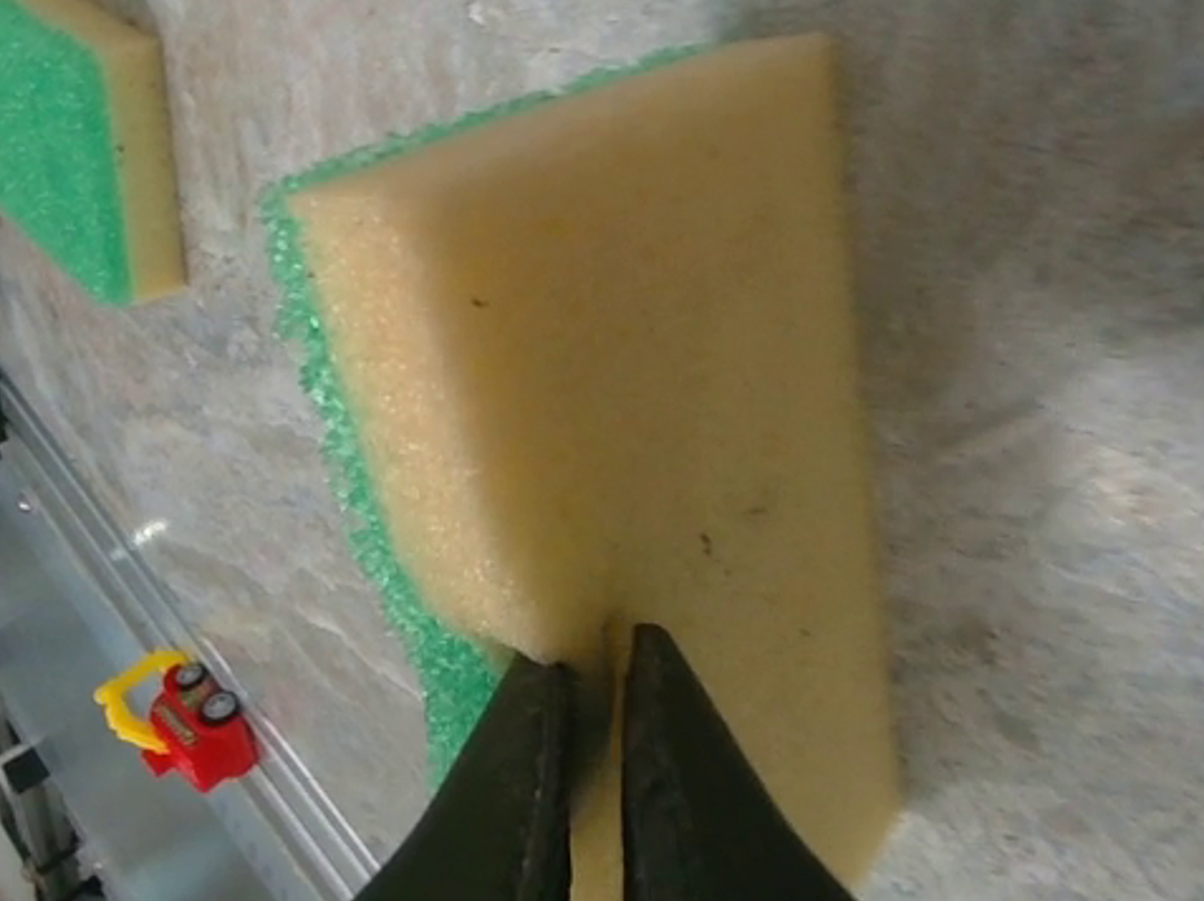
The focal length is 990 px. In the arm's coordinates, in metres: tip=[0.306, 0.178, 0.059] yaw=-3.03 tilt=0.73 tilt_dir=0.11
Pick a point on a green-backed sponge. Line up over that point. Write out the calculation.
Green-backed sponge: at (622, 347)
Where the gripper would land: (750, 553)
Error right in the picture ≈ -0.001 m
Error up in the picture ≈ 0.034 m
Picture right, in the arm's axes = (cos(yaw), sin(yaw)) = (cos(-3.03), sin(-3.03)) = (-0.994, -0.111)
Picture up, in the arm's axes = (-sin(yaw), cos(yaw)) = (0.111, -0.994)
Move = error right × picture right + error up × picture up = -0.001 × (-0.994, -0.111) + 0.034 × (0.111, -0.994) = (0.005, -0.034) m
Goal = tip + move = (0.306, 0.178) + (0.005, -0.034) = (0.311, 0.144) m
Length of the move = √(0.005² + (-0.034)²) = 0.034 m
Lined up already (within 0.02 m)? 0.034 ≥ 0.02, so no
